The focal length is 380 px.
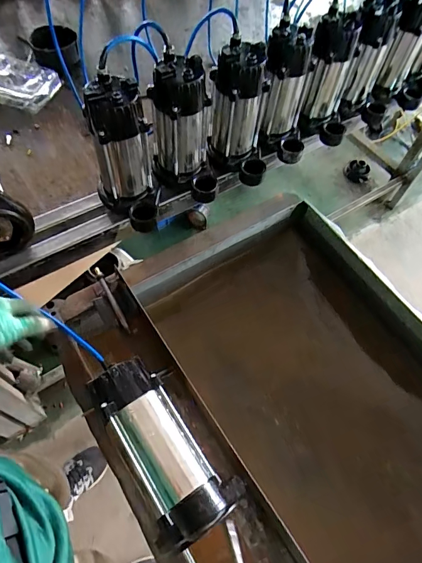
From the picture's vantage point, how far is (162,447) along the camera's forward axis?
48.2cm

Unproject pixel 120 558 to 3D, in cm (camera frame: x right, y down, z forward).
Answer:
(-26.2, 80.1, 110.6)

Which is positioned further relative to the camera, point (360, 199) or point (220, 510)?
point (360, 199)

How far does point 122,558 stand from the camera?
111.0 cm

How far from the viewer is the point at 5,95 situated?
900mm

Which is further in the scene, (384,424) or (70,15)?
(70,15)

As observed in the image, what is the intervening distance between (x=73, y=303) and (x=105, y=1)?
3.477 feet

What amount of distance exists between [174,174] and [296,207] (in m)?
0.276

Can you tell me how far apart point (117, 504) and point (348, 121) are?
130.1 cm

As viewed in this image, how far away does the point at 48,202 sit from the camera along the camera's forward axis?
77.9cm

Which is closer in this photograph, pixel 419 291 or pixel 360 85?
pixel 360 85

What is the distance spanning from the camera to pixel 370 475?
2.226 ft

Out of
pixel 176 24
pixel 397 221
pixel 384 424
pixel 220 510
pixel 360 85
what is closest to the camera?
pixel 220 510

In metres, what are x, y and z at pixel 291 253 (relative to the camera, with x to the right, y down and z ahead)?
(0.188, -0.065, 0.892)

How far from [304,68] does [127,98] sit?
0.390 m

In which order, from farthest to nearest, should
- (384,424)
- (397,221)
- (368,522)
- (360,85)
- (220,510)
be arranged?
(397,221) → (360,85) → (384,424) → (368,522) → (220,510)

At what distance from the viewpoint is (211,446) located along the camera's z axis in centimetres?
57.5

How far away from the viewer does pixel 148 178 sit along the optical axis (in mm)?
758

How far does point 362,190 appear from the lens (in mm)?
2001

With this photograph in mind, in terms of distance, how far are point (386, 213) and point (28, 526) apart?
1.958m

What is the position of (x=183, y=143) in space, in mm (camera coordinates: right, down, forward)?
(-53, -265, 737)

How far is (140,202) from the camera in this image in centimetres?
75.5

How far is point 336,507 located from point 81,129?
3.050ft
